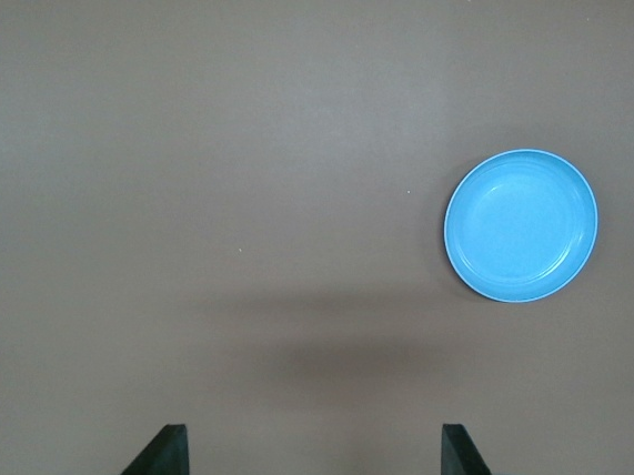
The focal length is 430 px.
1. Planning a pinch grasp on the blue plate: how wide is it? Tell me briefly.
It's about 19.4 centimetres across.
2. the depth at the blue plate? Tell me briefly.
Roughly 56.6 centimetres.
